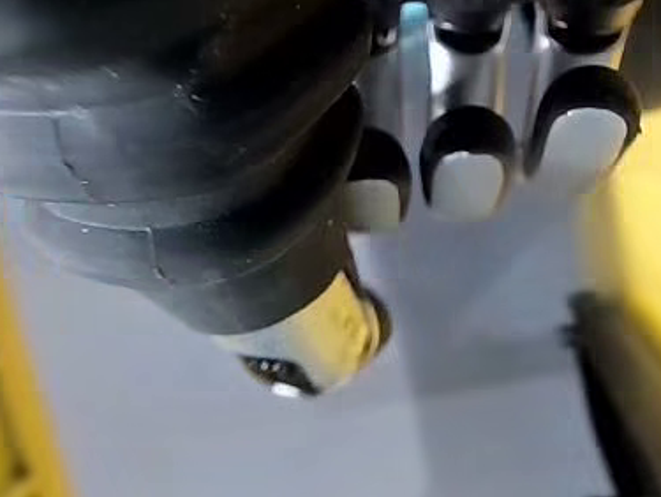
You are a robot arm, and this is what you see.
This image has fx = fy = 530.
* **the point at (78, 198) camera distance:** 65mm
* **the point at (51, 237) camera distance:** 74mm
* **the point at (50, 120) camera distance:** 57mm
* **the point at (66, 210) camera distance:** 69mm
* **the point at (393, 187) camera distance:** 119mm
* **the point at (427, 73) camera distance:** 115mm
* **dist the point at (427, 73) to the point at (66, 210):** 78mm
